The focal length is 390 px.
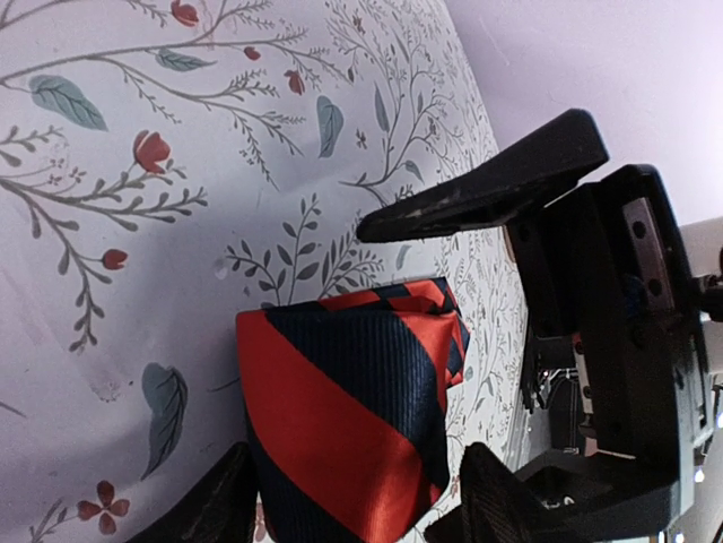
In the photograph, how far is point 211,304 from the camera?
10.0 cm

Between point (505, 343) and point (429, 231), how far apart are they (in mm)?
318

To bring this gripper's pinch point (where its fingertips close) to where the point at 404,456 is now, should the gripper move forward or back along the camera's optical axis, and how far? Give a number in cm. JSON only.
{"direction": "back", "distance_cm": 1.7}

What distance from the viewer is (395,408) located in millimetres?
77

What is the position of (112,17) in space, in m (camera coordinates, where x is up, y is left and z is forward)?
(0.069, 0.068, 0.076)

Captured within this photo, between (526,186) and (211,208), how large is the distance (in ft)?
0.298

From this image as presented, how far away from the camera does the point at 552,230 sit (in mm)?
140

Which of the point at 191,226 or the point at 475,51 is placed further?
the point at 475,51

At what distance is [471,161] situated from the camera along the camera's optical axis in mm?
375

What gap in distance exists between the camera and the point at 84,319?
68 mm

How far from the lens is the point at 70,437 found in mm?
60

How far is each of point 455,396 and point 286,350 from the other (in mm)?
197

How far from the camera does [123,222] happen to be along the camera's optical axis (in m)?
0.080

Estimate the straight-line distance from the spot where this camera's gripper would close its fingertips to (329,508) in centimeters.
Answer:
2.4

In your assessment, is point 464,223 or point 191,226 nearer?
point 191,226

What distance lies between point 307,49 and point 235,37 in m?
0.045

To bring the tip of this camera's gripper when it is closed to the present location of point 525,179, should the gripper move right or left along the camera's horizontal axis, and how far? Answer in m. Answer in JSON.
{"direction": "right", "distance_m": 0.046}

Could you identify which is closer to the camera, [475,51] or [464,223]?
[464,223]

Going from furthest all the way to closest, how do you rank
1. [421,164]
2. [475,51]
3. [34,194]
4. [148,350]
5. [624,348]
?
1. [475,51]
2. [421,164]
3. [624,348]
4. [148,350]
5. [34,194]

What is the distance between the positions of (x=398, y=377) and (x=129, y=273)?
6.6 cm

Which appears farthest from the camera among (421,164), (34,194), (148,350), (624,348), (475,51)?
(475,51)

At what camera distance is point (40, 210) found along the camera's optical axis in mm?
62

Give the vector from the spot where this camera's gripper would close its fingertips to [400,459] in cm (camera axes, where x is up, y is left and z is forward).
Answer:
(1.0, -0.9, -1.8)

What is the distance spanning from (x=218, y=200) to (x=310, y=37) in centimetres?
10.4

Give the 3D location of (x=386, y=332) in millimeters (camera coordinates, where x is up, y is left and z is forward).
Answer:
(-14, -6, 79)

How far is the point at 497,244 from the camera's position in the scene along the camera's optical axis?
418 millimetres

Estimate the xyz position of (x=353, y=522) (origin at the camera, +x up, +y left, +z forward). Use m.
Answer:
(-0.054, 0.001, 0.069)
